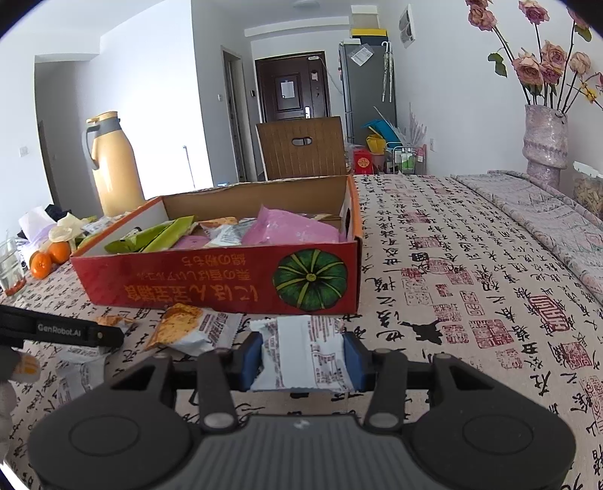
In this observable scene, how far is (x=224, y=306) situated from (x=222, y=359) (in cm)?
16.2

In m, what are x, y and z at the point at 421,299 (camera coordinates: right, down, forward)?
(0.108, 0.025, 0.240)

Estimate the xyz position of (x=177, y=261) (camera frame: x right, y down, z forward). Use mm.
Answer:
(-107, -9, 223)

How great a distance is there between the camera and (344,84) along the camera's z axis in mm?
2503

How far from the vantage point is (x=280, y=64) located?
3736mm

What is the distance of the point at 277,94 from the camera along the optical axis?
4.051 m

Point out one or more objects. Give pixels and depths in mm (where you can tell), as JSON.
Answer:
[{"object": "brown chair", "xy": [302, 147], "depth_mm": 1179}, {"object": "glass", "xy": [11, 268]}, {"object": "box", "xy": [211, 279], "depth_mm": 230}, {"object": "white snack packet", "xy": [305, 351], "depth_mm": 128}]

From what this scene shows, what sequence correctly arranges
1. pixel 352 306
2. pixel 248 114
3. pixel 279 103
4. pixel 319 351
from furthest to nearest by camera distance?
pixel 279 103, pixel 248 114, pixel 352 306, pixel 319 351

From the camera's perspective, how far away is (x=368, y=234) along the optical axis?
37.1 cm

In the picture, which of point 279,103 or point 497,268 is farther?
point 279,103

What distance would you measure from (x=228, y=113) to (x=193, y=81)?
93.0 cm

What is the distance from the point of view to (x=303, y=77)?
3.850 metres

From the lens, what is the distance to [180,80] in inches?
84.76

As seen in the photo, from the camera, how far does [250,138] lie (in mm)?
3809

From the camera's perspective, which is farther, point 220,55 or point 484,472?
point 220,55

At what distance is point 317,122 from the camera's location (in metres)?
1.167

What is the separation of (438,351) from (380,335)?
4.8 centimetres

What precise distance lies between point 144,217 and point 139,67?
3102 millimetres
